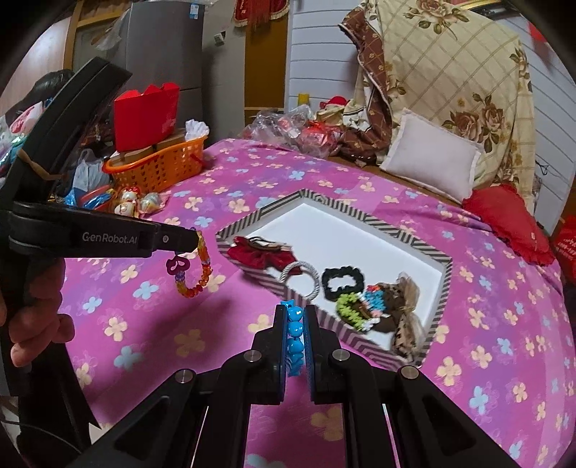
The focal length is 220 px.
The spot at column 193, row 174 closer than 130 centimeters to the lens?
Yes.

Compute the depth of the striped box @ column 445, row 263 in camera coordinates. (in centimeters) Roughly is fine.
Around 32 centimeters.

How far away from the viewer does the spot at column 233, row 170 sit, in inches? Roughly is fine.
Around 24 inches.

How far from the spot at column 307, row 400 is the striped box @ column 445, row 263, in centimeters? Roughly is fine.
Around 31 centimeters.

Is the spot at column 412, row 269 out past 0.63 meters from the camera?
No.

